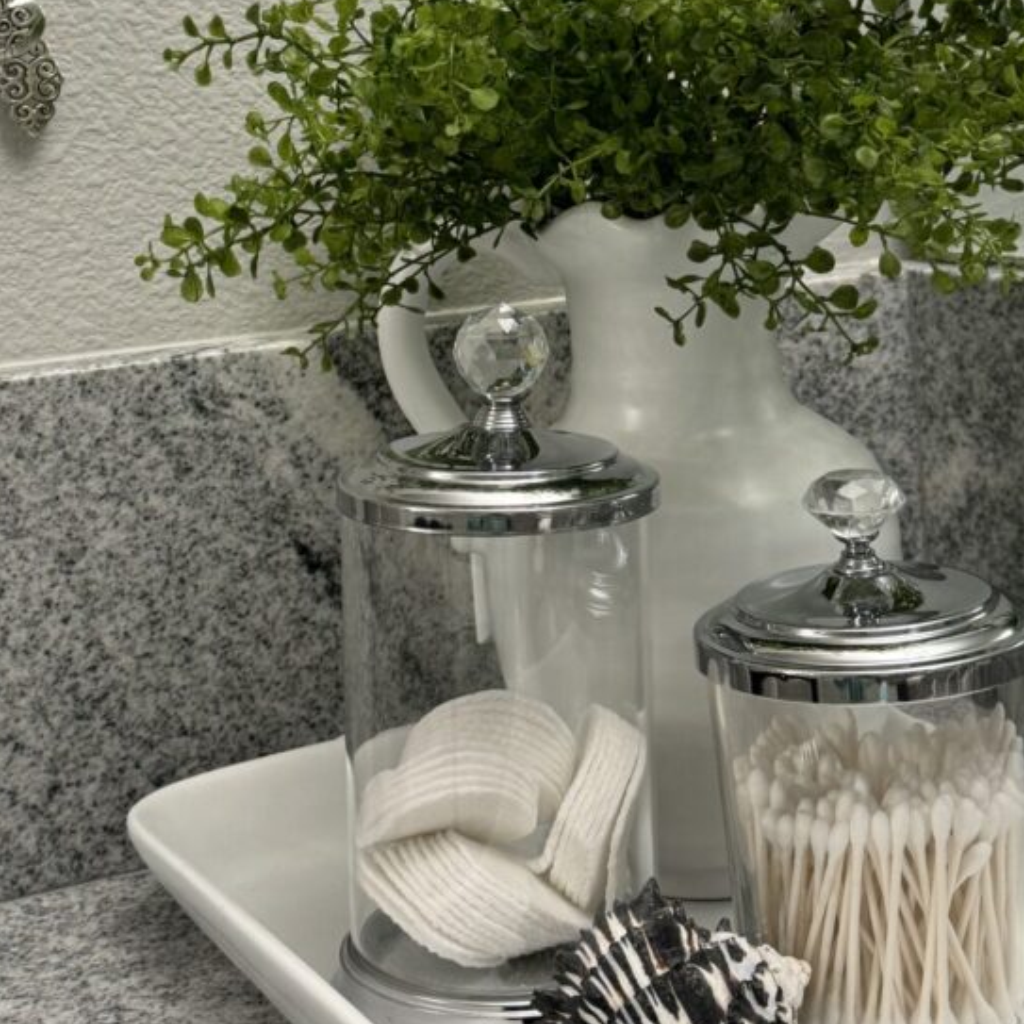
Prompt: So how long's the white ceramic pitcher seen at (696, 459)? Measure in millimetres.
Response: close to 236 millimetres

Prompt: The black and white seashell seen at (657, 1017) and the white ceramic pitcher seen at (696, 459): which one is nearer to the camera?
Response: the black and white seashell

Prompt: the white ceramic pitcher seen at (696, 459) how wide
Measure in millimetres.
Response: The white ceramic pitcher seen at (696, 459): about 146 millimetres.

